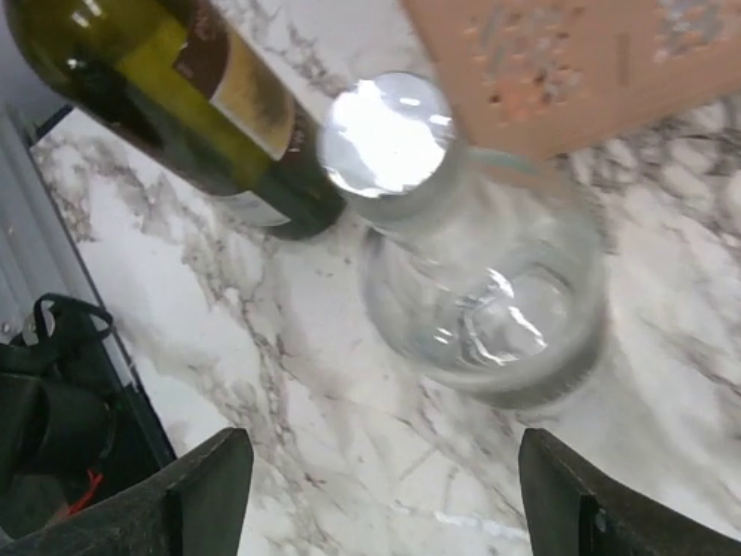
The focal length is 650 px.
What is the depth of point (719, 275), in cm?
34.1
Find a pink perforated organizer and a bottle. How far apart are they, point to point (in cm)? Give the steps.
Pink perforated organizer: at (562, 70), depth ≈ 30.2 cm
Bottle: at (483, 253), depth ≈ 20.0 cm
Offset across the image ≈ 11.4 cm
Depth offset = 30.2 - 20.0 = 10.2 cm
Total distance = √(offset across the image² + depth offset²) = √(11.4² + 10.2²) = 15.3 cm
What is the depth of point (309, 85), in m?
0.443
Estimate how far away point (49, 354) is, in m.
0.437
